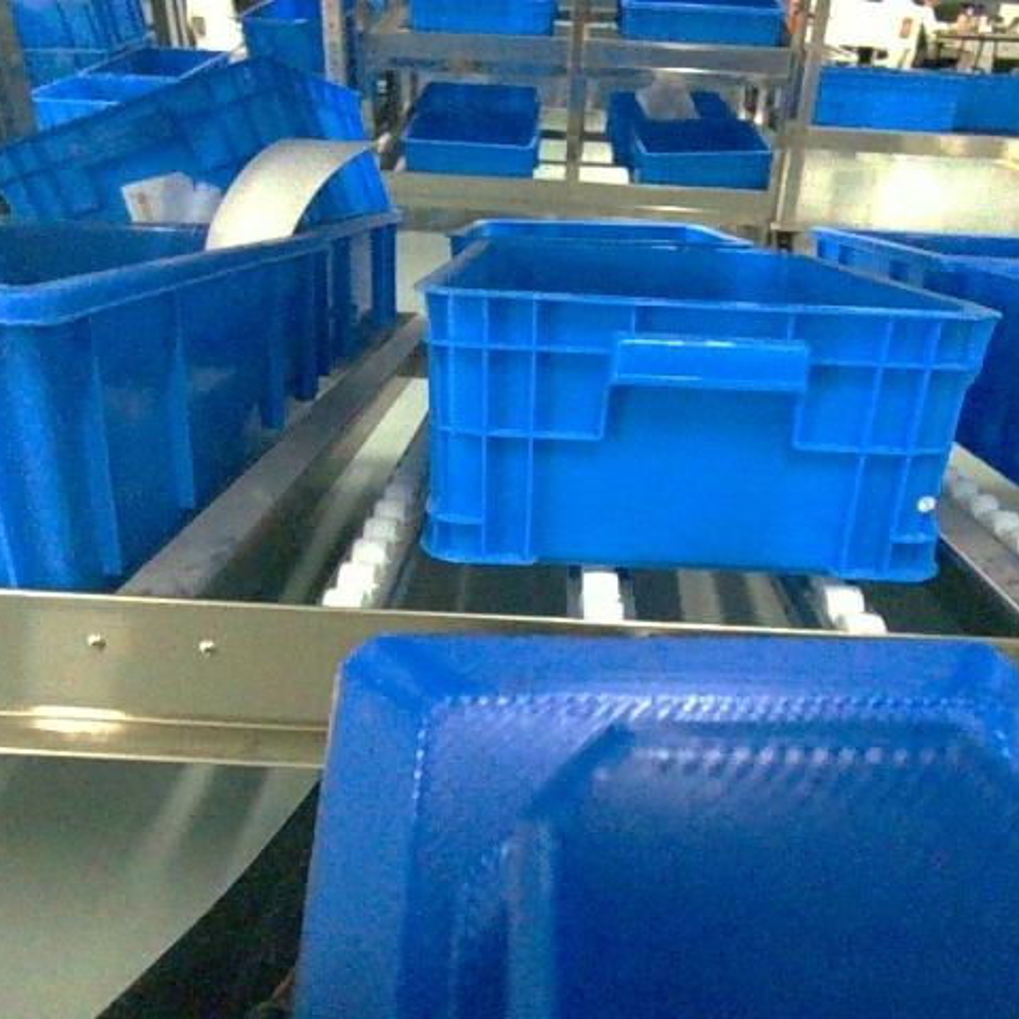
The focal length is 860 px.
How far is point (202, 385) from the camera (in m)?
0.553
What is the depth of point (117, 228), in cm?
78.5
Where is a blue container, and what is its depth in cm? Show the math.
Pixel: (729, 408)
Edges: (431, 398), (953, 418)
Span in the image = √((953 - 431)² + (418 - 398)²) = 522 px
Real span ≈ 28.8 cm
Depth = focal length × real span / span in the image = 860 × 28.8 / 522 = 47.4 cm
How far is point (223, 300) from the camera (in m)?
0.573
